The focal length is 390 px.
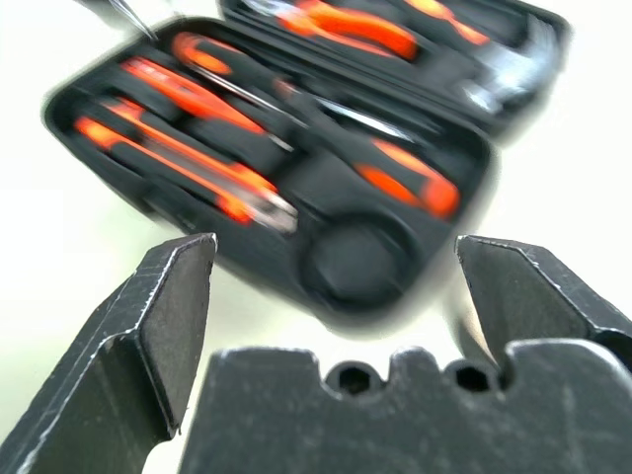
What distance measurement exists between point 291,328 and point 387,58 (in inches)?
7.18

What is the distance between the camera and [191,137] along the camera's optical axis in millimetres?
223

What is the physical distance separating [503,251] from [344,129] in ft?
0.507

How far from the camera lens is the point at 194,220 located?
0.186 metres

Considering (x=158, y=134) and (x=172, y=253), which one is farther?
(x=158, y=134)

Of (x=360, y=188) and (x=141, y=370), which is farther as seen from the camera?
(x=360, y=188)

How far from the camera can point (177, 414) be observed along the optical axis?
0.224 feet

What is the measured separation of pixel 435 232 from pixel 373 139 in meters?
0.075

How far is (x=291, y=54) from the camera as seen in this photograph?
0.831ft

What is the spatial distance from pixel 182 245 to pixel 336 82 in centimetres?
19.8

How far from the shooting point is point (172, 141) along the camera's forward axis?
217mm

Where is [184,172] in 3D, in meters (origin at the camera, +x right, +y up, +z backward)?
(-0.067, 0.033, -0.206)

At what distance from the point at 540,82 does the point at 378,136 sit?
11.5cm

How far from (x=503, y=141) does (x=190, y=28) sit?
0.745ft

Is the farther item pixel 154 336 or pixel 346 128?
pixel 346 128

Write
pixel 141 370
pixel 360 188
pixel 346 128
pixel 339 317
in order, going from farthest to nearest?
pixel 346 128, pixel 360 188, pixel 339 317, pixel 141 370

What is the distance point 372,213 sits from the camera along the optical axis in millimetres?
190

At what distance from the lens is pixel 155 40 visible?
0.882 ft

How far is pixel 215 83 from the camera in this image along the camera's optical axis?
253mm

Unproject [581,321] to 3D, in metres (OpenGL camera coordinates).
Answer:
(0.043, -0.014, -0.061)

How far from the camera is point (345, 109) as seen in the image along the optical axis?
240mm

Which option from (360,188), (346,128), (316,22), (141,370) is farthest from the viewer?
(316,22)

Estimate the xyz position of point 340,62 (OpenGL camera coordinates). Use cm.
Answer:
(1.9, 11.1, -25.1)
